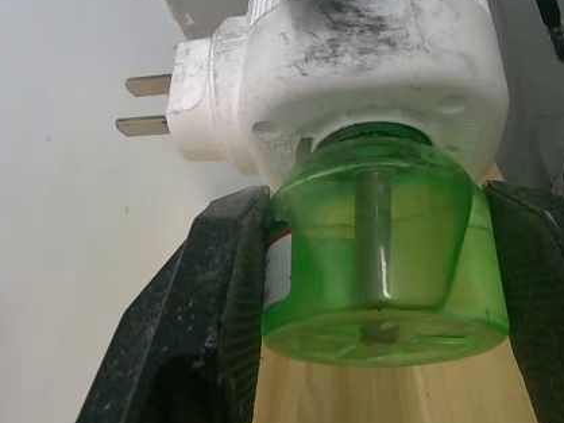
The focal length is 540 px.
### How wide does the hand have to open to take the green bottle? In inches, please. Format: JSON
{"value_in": 1.4}

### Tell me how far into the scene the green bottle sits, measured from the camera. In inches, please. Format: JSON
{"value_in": 2.9}

